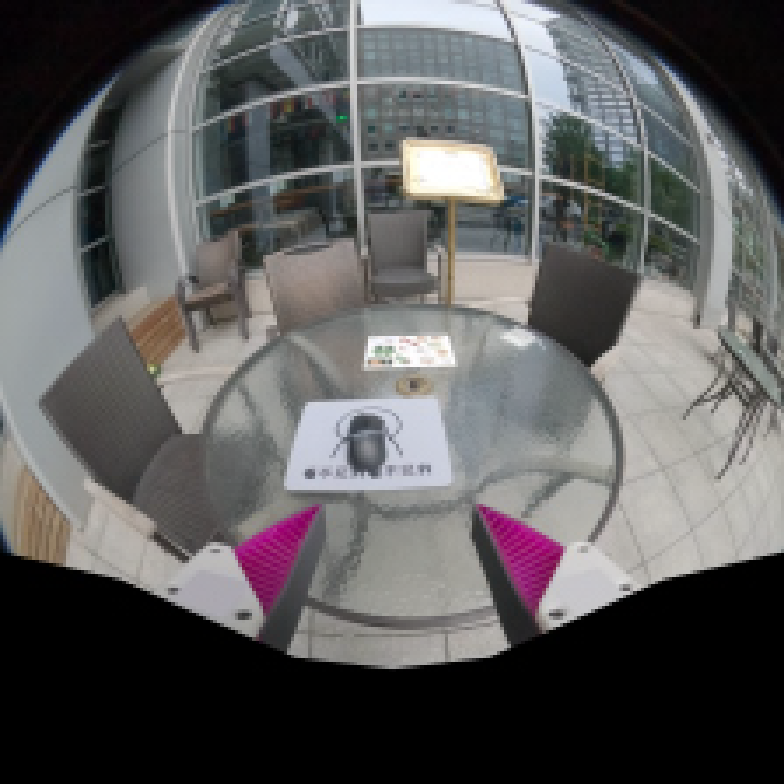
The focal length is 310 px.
Is the 20cm finger gap wide enough to fit the small white printed card at (337, 446)?
=> Nope.
Could you work out how the small white printed card at (337, 446) must move to reach the dark mouse at (365, 435), in terms of the camera's left/right, up/down and forward/back? In cm, please.
=> Right 5cm, then up 2cm, then back 4cm.
